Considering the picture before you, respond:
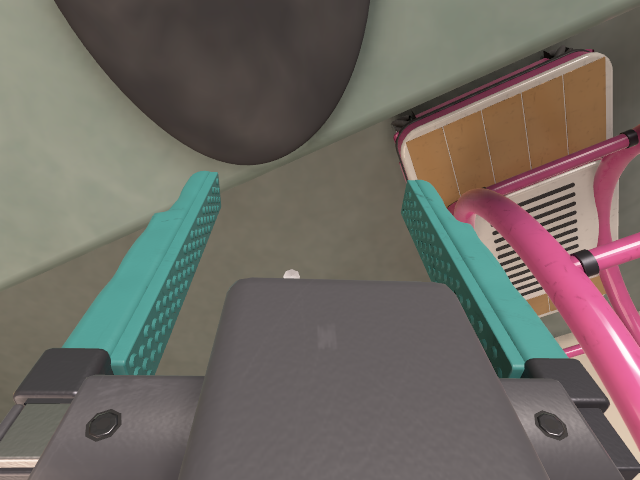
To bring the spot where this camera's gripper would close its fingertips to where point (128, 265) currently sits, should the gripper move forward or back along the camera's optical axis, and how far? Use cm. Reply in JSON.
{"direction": "back", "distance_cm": 6.5}

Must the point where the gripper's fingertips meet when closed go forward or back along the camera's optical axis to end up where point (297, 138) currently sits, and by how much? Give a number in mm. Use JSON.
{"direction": "forward", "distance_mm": 114}

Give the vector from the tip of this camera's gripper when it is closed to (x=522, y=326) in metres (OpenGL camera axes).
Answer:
(0.052, -0.042, 0.077)

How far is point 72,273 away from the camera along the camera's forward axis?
129.0cm

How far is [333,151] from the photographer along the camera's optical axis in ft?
3.629

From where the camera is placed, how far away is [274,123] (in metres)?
0.271

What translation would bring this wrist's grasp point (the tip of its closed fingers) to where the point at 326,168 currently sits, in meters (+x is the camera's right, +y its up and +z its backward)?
(0.023, 0.194, -0.967)

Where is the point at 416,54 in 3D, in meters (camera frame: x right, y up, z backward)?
(0.069, 0.133, -0.270)

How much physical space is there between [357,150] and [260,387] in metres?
1.114

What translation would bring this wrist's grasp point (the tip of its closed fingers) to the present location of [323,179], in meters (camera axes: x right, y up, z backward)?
(0.014, 0.164, -0.986)

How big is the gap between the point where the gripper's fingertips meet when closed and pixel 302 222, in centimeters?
106.6

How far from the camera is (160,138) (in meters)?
0.292

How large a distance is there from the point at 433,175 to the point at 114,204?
798 mm

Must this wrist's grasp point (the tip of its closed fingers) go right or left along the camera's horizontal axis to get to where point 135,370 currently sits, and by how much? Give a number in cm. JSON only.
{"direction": "left", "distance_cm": 3.7}

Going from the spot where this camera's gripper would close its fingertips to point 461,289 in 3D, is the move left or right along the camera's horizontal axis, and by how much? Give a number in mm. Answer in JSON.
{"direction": "right", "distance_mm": 43}

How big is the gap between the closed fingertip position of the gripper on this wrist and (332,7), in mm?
141

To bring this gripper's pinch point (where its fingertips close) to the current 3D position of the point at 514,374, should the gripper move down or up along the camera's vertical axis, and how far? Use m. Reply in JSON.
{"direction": "down", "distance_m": 0.050}

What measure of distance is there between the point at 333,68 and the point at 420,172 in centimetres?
74.0

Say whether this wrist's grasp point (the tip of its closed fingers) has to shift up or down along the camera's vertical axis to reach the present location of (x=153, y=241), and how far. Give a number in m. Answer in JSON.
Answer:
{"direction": "down", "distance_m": 0.021}

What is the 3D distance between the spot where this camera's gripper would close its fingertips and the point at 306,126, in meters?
0.126
